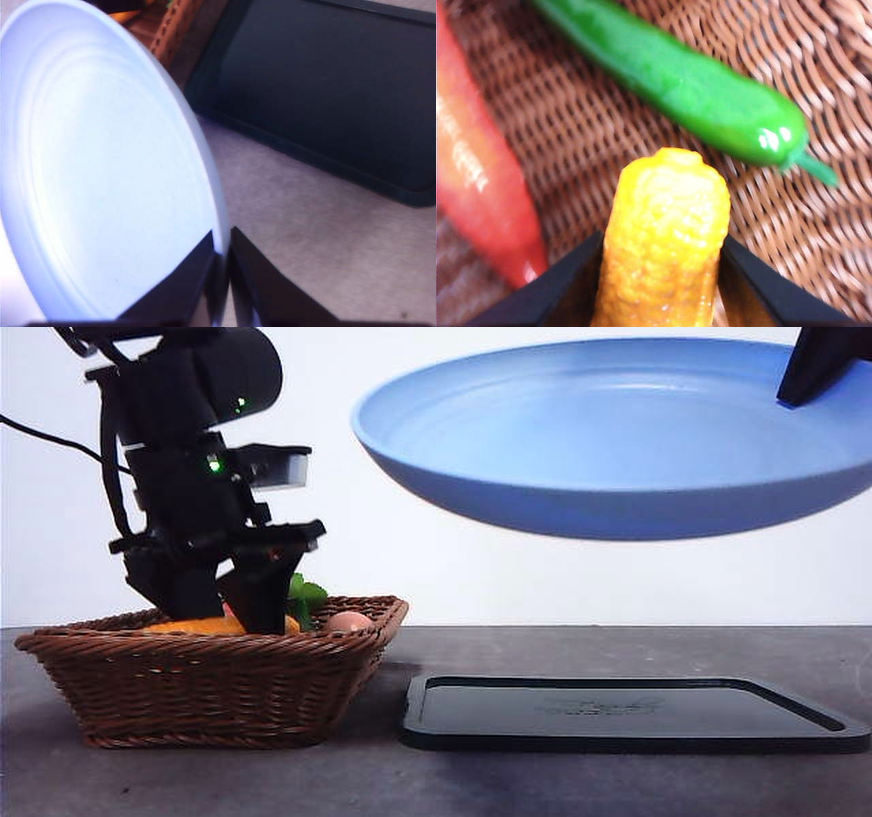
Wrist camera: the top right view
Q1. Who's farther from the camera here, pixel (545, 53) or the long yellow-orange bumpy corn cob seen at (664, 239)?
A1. Pixel (545, 53) is more distant.

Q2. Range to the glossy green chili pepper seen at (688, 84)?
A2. Roughly 12.2 cm.

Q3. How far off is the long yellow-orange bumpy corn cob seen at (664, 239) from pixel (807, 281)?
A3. 10.1 cm

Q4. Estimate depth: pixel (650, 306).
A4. It's roughly 8.5 cm from the lens.

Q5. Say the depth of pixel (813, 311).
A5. Its depth is about 6.9 cm.

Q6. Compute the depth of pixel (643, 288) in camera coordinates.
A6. Pixel (643, 288) sits about 8.5 cm away.

